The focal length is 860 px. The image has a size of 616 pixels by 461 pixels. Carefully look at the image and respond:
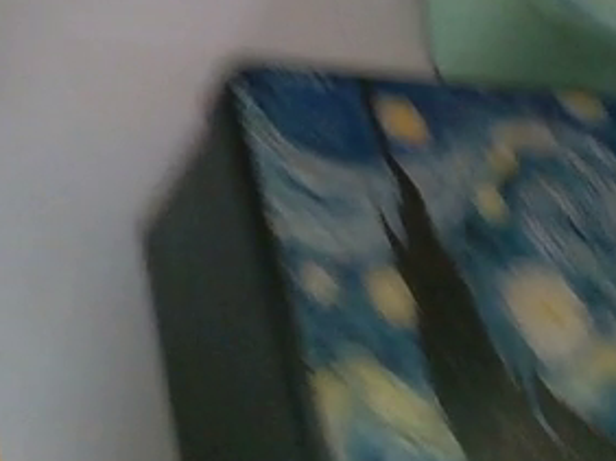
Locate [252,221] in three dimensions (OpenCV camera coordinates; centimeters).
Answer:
(-1.4, -0.3, 22.2)

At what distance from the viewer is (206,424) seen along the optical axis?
250mm

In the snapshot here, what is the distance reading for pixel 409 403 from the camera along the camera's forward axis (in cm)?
21.3

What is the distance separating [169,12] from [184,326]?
15.7 cm

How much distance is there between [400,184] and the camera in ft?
0.817

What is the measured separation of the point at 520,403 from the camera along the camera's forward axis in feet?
0.747

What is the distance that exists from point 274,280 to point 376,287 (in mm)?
28

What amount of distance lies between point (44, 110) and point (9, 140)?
0.061 ft

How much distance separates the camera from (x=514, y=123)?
11.31 inches

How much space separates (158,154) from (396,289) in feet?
0.432

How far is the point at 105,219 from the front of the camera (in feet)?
0.994

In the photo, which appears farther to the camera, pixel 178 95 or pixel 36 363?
pixel 178 95

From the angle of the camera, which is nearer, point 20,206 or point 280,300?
point 280,300

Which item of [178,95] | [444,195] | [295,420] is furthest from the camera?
[178,95]

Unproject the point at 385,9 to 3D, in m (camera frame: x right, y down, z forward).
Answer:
(0.040, -0.113, 0.430)

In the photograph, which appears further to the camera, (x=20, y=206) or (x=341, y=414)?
(x=20, y=206)

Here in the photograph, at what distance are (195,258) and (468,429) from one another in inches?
3.61

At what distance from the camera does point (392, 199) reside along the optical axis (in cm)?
24.5

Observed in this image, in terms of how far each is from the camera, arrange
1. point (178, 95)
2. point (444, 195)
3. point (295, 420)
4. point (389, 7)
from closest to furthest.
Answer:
point (295, 420) → point (444, 195) → point (178, 95) → point (389, 7)

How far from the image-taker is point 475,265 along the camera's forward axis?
0.807 feet

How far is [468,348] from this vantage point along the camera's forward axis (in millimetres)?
229

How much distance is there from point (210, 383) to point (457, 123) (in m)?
0.110

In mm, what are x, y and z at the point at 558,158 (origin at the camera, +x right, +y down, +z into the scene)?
(86, -25, 288)
